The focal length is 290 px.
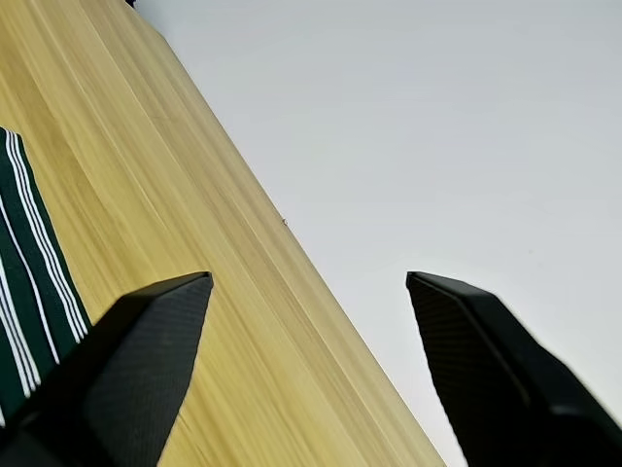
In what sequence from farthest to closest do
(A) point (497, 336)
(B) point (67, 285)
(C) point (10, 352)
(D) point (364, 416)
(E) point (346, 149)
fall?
1. (E) point (346, 149)
2. (D) point (364, 416)
3. (B) point (67, 285)
4. (C) point (10, 352)
5. (A) point (497, 336)

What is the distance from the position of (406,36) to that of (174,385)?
701 millimetres

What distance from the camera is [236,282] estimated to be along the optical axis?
15.34 inches

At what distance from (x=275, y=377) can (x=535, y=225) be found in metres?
0.52

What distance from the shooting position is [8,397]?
0.15 meters

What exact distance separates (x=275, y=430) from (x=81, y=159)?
330 millimetres

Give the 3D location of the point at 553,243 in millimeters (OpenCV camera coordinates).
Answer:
(432, -13, 525)

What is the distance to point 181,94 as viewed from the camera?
650 millimetres

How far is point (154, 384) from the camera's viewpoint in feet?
0.23

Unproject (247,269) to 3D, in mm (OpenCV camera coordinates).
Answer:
(-93, 28, 431)

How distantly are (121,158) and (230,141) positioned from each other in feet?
1.36

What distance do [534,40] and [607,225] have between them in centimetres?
35.5

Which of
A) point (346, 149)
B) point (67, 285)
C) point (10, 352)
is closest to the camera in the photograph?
point (10, 352)

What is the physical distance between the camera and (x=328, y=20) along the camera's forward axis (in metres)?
0.61

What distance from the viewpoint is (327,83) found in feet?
2.03

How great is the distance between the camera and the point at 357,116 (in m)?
0.60

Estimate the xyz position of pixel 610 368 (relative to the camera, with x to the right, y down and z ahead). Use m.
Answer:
(0.531, 0.207, 0.511)

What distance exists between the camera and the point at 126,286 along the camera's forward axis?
0.816ft

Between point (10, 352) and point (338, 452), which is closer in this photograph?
point (10, 352)

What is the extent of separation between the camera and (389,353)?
0.61 m

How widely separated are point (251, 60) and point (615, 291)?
2.780 ft

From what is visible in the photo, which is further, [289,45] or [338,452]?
[289,45]

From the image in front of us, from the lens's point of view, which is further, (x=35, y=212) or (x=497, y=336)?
(x=35, y=212)
